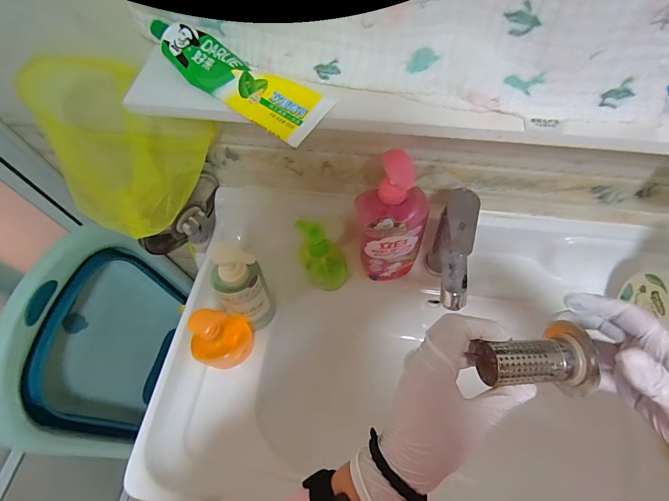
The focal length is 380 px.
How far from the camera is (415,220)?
20.16 inches

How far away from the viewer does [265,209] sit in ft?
2.23

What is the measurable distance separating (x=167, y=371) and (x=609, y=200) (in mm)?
699

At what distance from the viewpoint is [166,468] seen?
531 mm

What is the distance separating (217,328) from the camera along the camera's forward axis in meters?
0.51

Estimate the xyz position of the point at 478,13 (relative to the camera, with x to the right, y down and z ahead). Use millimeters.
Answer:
(118, -194, 312)

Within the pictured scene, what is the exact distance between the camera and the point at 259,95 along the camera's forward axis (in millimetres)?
356

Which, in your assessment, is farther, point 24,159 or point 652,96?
point 24,159

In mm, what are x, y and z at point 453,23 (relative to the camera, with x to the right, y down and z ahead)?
(100, -192, 322)

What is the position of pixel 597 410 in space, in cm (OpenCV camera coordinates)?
(39.8, 24.3, 57.7)

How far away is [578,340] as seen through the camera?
288mm

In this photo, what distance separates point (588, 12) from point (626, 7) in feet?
0.09

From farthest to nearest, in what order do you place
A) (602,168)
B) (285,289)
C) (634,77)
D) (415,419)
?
(285,289), (602,168), (634,77), (415,419)

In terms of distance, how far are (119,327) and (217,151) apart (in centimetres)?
58.9

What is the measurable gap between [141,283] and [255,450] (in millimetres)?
623

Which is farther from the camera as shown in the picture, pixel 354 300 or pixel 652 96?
pixel 354 300

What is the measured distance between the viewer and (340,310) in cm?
66.0

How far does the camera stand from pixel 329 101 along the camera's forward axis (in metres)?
0.35

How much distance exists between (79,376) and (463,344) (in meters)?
0.89

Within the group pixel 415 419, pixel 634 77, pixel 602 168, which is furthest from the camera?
pixel 602 168

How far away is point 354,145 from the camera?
0.54 m

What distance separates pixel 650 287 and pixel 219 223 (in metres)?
0.67

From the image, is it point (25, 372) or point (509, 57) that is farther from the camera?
point (25, 372)
